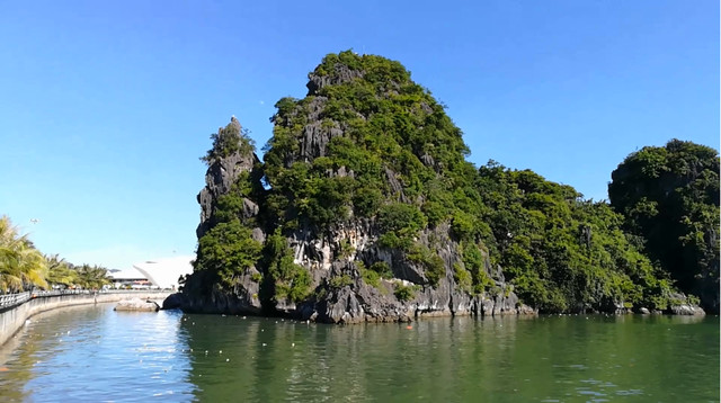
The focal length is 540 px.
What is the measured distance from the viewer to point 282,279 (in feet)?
182

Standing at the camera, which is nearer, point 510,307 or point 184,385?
point 184,385

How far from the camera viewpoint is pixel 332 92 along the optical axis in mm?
71875

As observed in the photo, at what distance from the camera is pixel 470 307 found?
5931 centimetres

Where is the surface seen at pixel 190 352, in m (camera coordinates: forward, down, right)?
(28.92, 8.13, -9.10)

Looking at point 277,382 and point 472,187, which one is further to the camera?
point 472,187

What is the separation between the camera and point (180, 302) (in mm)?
70125

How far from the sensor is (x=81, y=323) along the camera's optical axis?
46.5 metres

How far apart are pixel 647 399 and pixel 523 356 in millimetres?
9565

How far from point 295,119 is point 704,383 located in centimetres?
5586

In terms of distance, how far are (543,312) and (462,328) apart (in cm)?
2798

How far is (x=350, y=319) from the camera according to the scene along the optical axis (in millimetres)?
48250

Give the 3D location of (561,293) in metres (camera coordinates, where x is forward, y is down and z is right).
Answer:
(66.06, 11.26, 24.65)

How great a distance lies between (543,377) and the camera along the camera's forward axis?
22.2 m

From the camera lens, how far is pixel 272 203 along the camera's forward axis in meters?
62.8

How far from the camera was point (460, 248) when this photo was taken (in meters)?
62.0

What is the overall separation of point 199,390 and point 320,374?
5281mm

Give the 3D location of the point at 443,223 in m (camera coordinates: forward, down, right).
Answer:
(61.22, 2.50, 9.41)

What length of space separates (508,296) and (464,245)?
7.85 m

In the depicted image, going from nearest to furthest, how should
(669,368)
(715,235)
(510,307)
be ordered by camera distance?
(669,368) < (510,307) < (715,235)

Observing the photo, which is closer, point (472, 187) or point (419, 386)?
point (419, 386)

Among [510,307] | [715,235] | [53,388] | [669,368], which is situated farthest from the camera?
[715,235]

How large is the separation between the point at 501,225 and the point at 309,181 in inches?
1076
